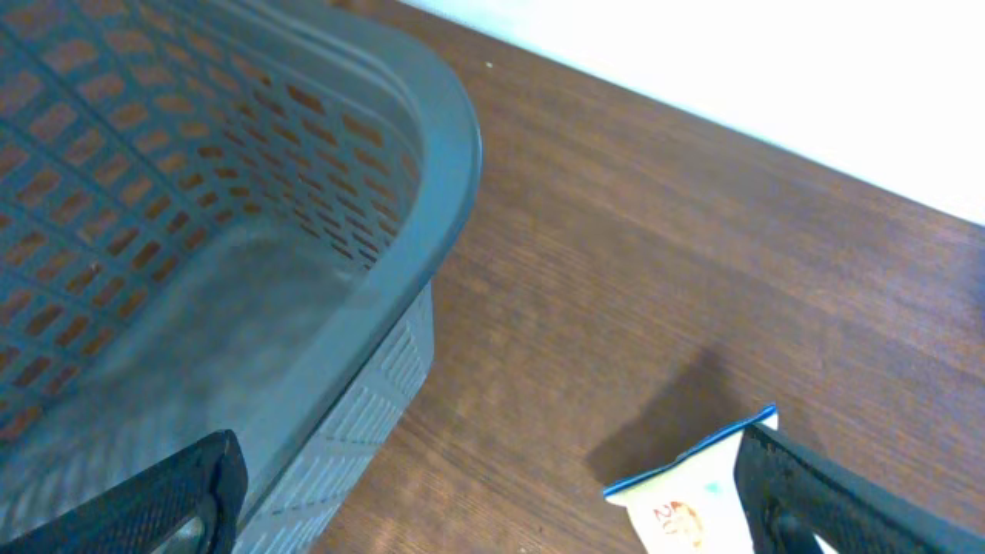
[request] For alignment with the grey slotted basket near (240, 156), what lateral step should the arm take?
1. right 19.4 cm 2. left 19.4 cm
[reply] 2
[request] After a 60 cm push forward along its pointing axis, is the end effector still shy of the grey slotted basket?
1. Yes 2. No
[reply] 2
